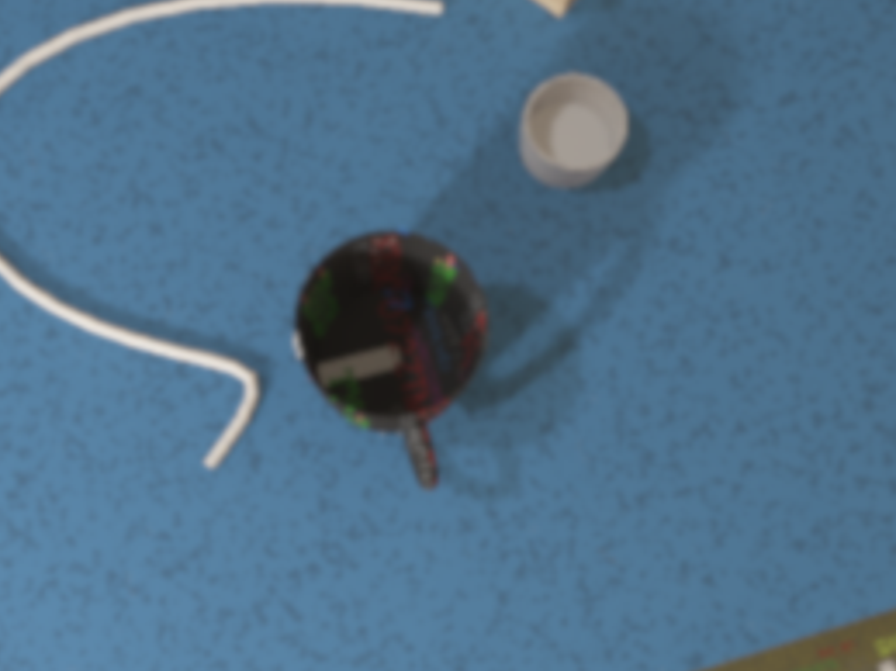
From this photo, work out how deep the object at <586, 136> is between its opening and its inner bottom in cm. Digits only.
2.5
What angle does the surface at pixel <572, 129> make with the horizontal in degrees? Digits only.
0
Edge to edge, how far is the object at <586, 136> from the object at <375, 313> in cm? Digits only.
9.4
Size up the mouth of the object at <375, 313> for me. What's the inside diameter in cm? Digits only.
8.9
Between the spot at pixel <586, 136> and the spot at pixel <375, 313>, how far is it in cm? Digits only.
16.4
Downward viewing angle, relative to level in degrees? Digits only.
76
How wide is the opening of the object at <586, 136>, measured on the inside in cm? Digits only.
5.3
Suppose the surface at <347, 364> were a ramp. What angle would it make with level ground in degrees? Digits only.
0
